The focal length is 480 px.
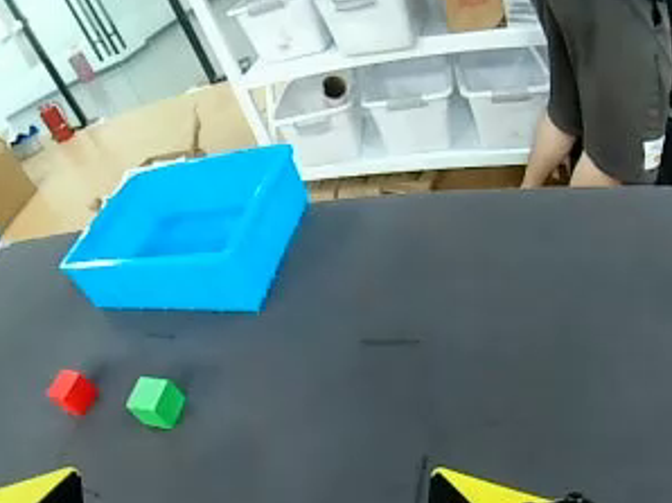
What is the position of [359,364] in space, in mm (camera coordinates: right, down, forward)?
(18, 81, 339)

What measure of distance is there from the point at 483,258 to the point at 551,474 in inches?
7.42

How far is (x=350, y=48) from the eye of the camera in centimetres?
131.6

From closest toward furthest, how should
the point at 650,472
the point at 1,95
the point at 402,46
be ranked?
the point at 650,472 < the point at 402,46 < the point at 1,95

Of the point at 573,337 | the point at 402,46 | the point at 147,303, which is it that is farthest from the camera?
the point at 402,46

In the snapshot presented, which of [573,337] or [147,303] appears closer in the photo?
[573,337]

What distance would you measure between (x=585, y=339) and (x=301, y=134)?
143.7cm

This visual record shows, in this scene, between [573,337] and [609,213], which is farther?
[609,213]

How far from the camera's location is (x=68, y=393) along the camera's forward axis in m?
0.364

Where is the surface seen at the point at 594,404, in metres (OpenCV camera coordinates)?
(0.166, 0.090, 0.259)

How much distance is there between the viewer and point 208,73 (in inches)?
132.20

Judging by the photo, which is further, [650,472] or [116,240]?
[116,240]

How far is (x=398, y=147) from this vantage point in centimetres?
158.5

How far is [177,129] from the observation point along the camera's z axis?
279.5 cm

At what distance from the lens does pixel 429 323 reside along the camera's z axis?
0.348 m

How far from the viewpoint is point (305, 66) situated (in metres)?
1.418

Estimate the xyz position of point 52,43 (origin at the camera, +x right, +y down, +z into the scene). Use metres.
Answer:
(-2.333, -1.887, 3.310)

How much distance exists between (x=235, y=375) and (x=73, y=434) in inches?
6.62

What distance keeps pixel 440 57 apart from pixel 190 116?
1.890 m

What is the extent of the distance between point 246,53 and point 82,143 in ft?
4.943

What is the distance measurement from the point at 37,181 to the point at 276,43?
8.935 ft

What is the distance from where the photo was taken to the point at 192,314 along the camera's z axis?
1.421ft

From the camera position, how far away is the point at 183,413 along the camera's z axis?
1.135ft
